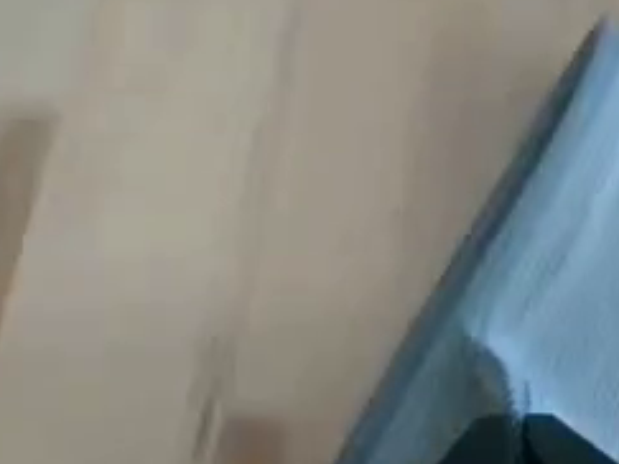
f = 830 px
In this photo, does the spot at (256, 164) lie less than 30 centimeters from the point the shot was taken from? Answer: Yes.
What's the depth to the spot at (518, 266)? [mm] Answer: 168 millimeters.
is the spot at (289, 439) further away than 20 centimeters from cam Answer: No.
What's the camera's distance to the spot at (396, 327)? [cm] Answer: 16.5 centimeters.
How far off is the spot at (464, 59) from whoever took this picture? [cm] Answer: 18.9 centimeters.
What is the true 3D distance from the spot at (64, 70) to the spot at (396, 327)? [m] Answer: 0.087 meters.
